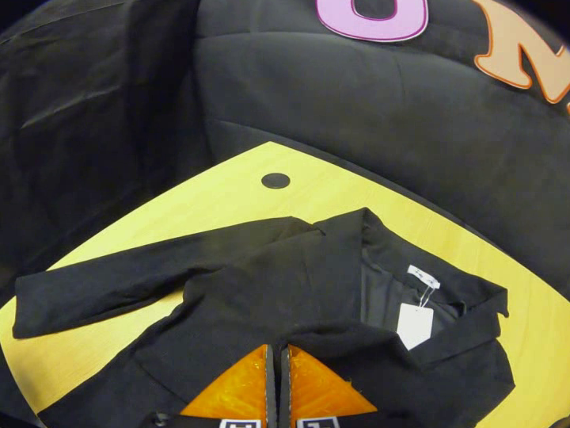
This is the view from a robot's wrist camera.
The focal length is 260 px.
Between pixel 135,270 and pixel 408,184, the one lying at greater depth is pixel 408,184.
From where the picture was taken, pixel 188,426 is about 50 millimeters away.
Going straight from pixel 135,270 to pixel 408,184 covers 561 millimeters.
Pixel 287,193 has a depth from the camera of 482 millimeters.
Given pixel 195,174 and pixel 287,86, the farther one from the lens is pixel 195,174.
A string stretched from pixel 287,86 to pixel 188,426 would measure 721 millimeters.
